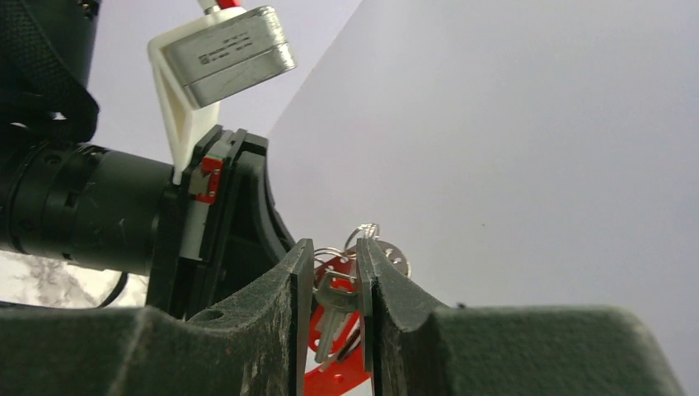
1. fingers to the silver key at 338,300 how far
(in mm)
Around 49 millimetres
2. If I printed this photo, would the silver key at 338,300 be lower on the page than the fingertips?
Yes
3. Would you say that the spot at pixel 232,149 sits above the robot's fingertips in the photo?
Yes
